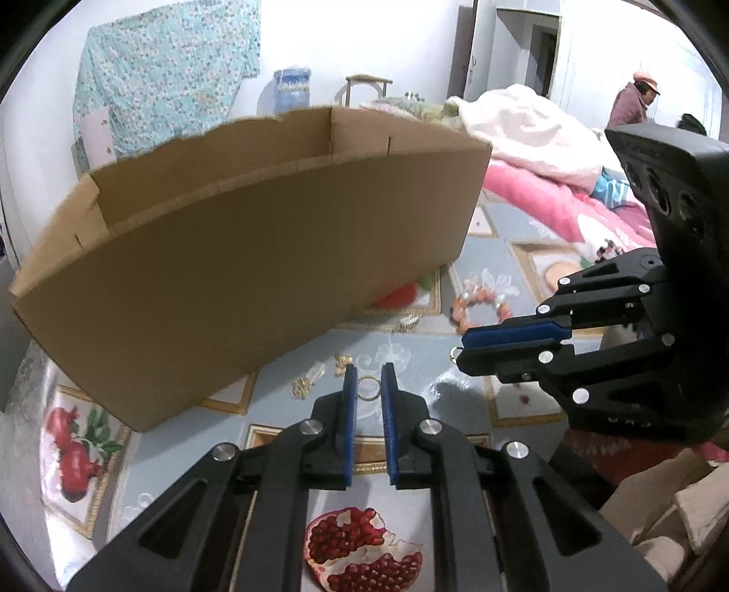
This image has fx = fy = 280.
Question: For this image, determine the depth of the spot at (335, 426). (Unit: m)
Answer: 0.074 meters

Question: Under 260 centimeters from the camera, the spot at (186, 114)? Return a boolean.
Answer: True

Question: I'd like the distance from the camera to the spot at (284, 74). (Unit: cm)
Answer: 114.1 centimeters

